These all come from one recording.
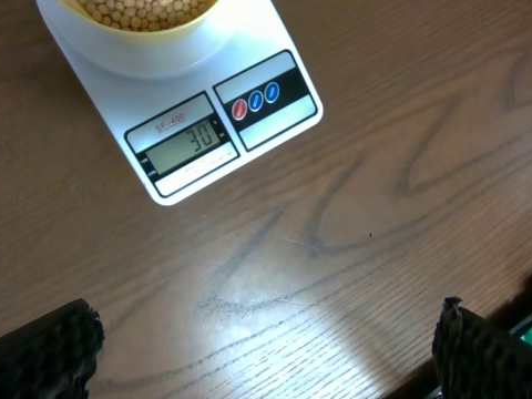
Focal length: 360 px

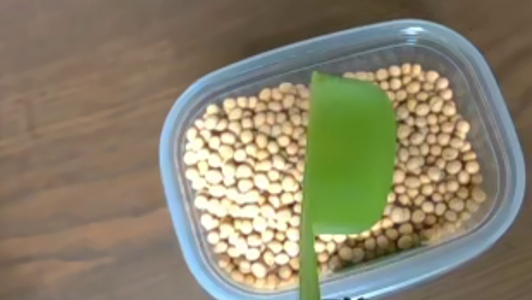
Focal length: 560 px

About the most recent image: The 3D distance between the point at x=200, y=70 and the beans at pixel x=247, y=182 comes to 10.8 cm.
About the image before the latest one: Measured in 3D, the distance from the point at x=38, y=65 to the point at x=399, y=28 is 29.7 cm.
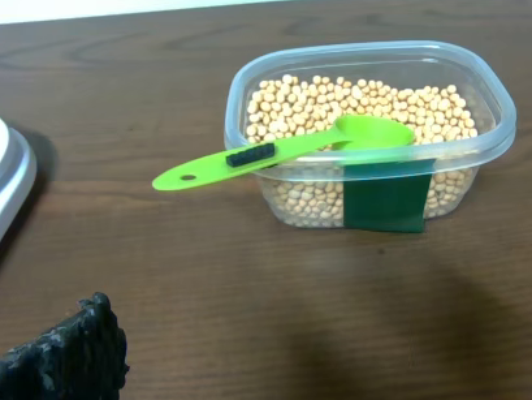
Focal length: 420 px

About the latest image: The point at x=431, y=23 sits 44.6 cm from the camera.
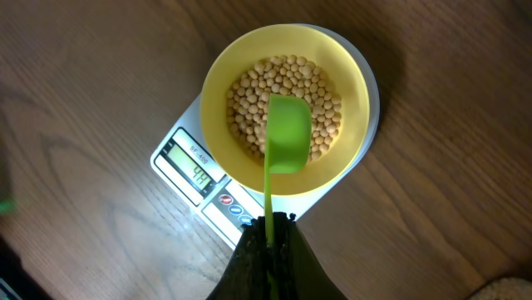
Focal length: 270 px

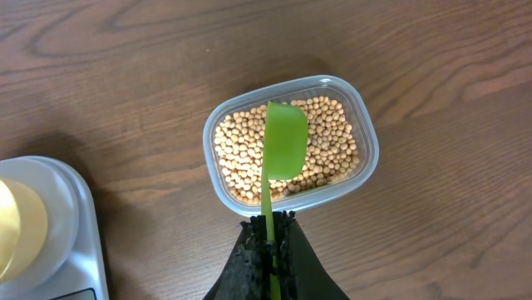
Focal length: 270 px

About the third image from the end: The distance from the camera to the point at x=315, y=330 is 22.1 cm.
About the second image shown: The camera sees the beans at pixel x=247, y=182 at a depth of 26.5 cm.
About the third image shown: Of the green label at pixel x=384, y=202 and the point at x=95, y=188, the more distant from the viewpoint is the point at x=95, y=188.
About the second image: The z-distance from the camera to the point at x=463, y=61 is 26.0 cm.
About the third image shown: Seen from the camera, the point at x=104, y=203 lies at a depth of 31.1 cm.
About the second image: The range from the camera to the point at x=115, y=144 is 33.9 cm.
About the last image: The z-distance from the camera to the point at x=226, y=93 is 34.5 cm.
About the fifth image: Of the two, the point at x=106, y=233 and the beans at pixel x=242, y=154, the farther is the point at x=106, y=233.
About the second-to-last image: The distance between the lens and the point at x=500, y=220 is 24.9 cm.
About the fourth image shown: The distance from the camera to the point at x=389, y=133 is 25.6 cm.
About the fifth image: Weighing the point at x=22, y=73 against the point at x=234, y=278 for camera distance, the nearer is the point at x=234, y=278.
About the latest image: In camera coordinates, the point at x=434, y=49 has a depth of 35.1 cm.
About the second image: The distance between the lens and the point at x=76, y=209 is 33.2 cm.
